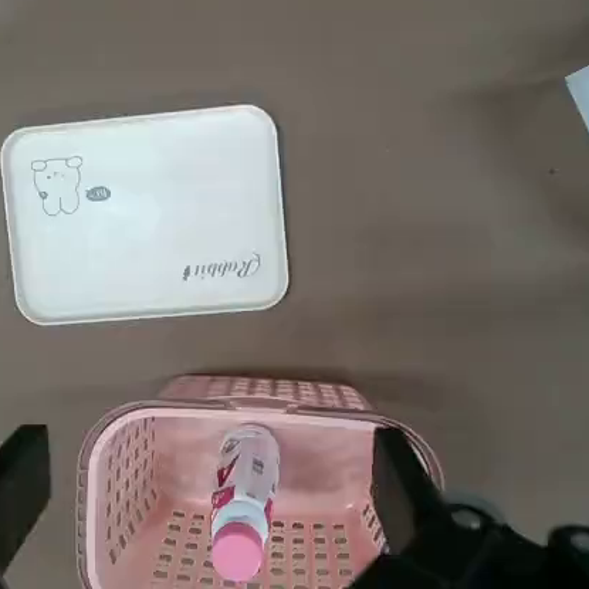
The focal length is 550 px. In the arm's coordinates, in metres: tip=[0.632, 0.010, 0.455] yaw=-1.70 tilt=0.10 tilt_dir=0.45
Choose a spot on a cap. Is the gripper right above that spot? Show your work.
Cap: pixel (236, 542)
Where the gripper would land: (266, 285)
Offset right in the image ≈ -0.016 m
Offset up in the image ≈ -0.180 m
Image right, in the arm's axes = (cos(yaw), sin(yaw)) = (cos(-1.70), sin(-1.70)) = (-0.129, -0.992)
Image up, in the arm's axes = (-sin(yaw), cos(yaw)) = (0.992, -0.129)
Move = offset right × image right + offset up × image up = -0.016 × (-0.129, -0.992) + (-0.180) × (0.992, -0.129) = (-0.176, 0.039) m
Goal = tip + move = (0.632, 0.010) + (-0.176, 0.039) = (0.456, 0.049) m
Distance to move = √((-0.176)² + 0.039²) = 0.180 m
Lined up (within 0.02 m)? 0.180 ≥ 0.02, so no
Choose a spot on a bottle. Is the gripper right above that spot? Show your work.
Bottle: pixel (249, 453)
Where the gripper would land: (266, 285)
Offset right in the image ≈ -0.014 m
Offset up in the image ≈ -0.156 m
Image right, in the arm's axes = (cos(yaw), sin(yaw)) = (cos(-1.70), sin(-1.70)) = (-0.129, -0.992)
Image up, in the arm's axes = (-sin(yaw), cos(yaw)) = (0.992, -0.129)
Move = offset right × image right + offset up × image up = -0.014 × (-0.129, -0.992) + (-0.156) × (0.992, -0.129) = (-0.153, 0.034) m
Goal = tip + move = (0.632, 0.010) + (-0.153, 0.034) = (0.479, 0.044) m
Distance to move = √((-0.153)² + 0.034²) = 0.157 m
Lined up (within 0.02 m)? 0.157 ≥ 0.02, so no
